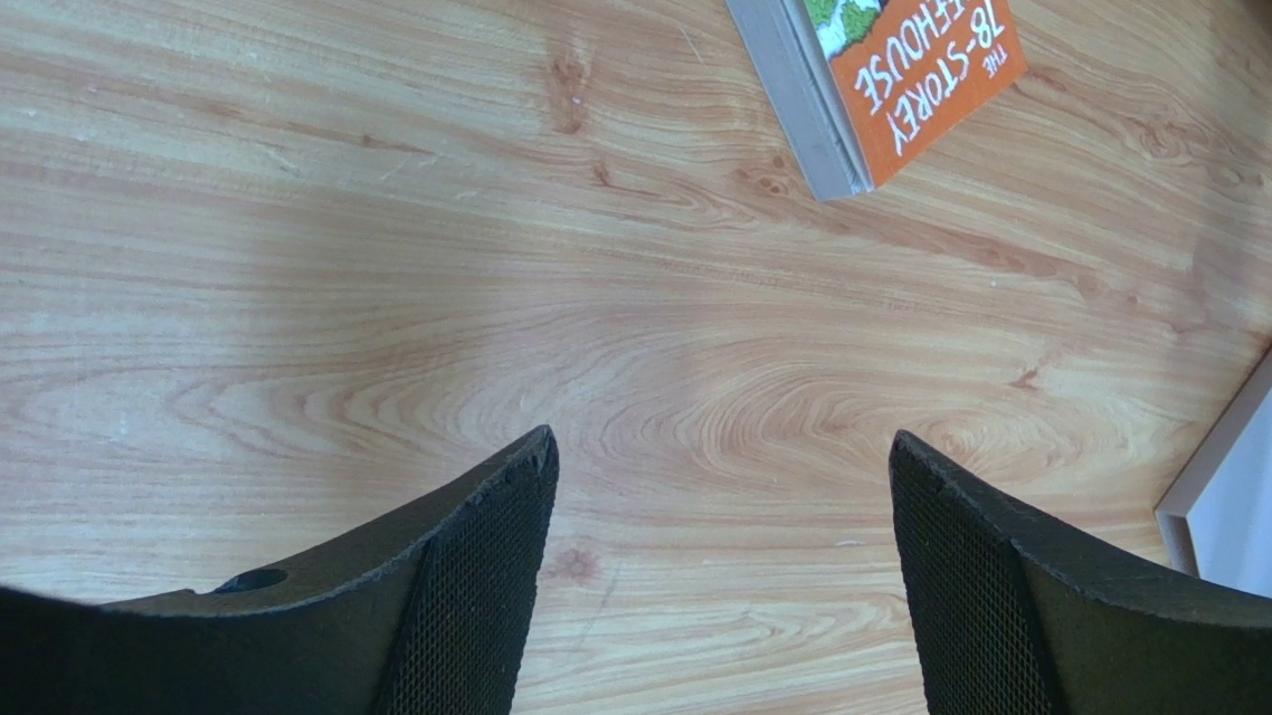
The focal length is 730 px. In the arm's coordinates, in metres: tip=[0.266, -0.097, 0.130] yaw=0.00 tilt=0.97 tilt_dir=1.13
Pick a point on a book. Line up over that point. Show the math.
Book: pixel (872, 21)
Going straight down, the gripper lands at: (540, 398)
Offset right in the image ~ 0.119 m
Offset up in the image ~ 0.145 m
Image right, in the arm's axes = (cos(yaw), sin(yaw)) = (cos(0.00), sin(0.00)) = (1.000, 0.000)
Image up, in the arm's axes = (-sin(yaw), cos(yaw)) = (0.000, 1.000)
Move = offset right * image right + offset up * image up = 0.119 * (1.000, 0.000) + 0.145 * (0.000, 1.000) = (0.119, 0.145) m
New position = tip + move = (0.266, -0.097) + (0.119, 0.145) = (0.385, 0.048) m
Distance to move = sqrt(0.119**2 + 0.145**2) = 0.188 m
Already lined up (within 0.02 m)? 0.188 >= 0.02, so no
